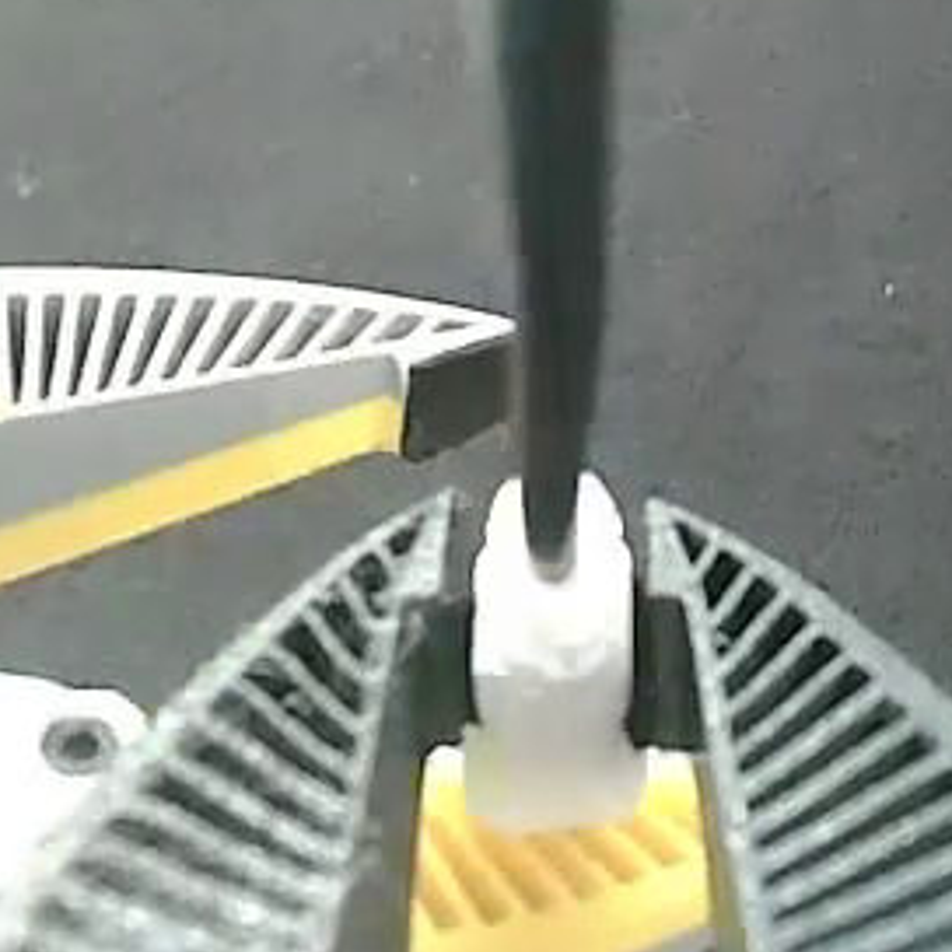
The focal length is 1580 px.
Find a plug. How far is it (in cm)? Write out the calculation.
Location: (551, 687)
Endpoints: (471, 657), (632, 647)
Apparent span = sqrt((632 - 471)^2 + (657 - 647)^2) = 161 px
Actual span: about 1.2 cm
Distance = focal length * actual span / apparent span = 1580 * 1.2 / 161 = 11.8 cm
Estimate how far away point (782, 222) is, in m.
0.292
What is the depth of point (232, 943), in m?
0.086
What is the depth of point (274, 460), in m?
0.167
